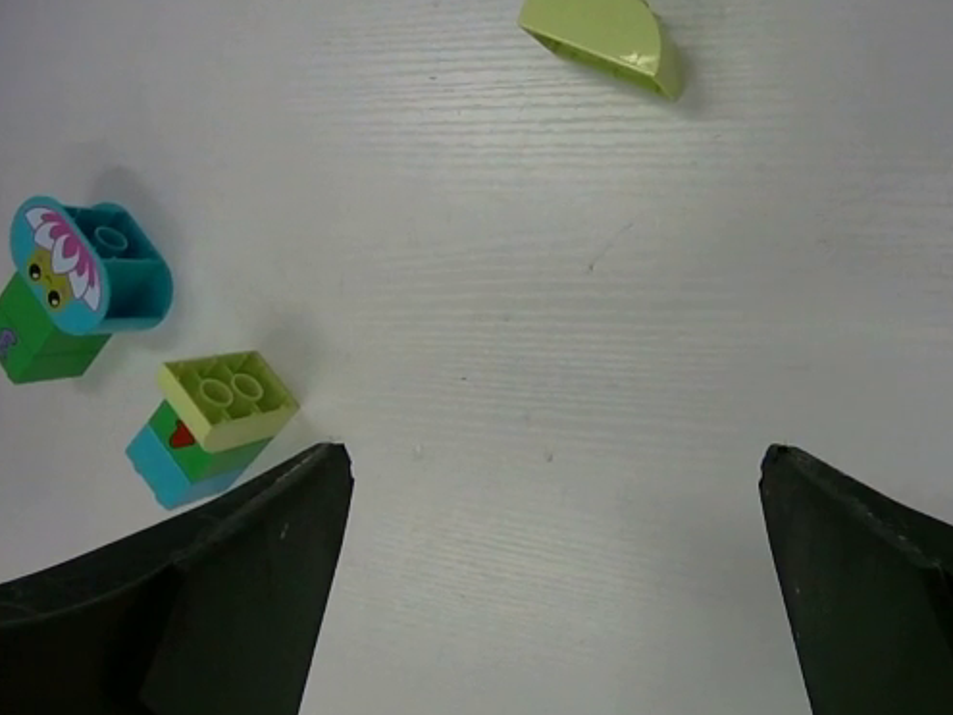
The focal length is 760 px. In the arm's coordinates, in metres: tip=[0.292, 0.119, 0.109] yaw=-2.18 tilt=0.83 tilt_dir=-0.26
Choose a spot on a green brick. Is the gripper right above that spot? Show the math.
Green brick: pixel (197, 463)
Spot straight below the gripper: (671, 389)
Offset right in the image ≈ -0.175 m
Offset up in the image ≈ -0.032 m
Image right, in the arm's axes = (cos(yaw), sin(yaw)) = (cos(-2.18), sin(-2.18)) = (-0.572, -0.820)
Image up, in the arm's axes = (-sin(yaw), cos(yaw)) = (0.820, -0.572)
Move = offset right × image right + offset up × image up = -0.175 × (-0.572, -0.820) + (-0.032) × (0.820, -0.572) = (0.074, 0.162) m
Goal = tip + move = (0.292, 0.119) + (0.074, 0.162) = (0.366, 0.281) m
Length of the move = √(0.074² + 0.162²) = 0.178 m
Lined up (within 0.02 m)? 0.178 ≥ 0.02, so no
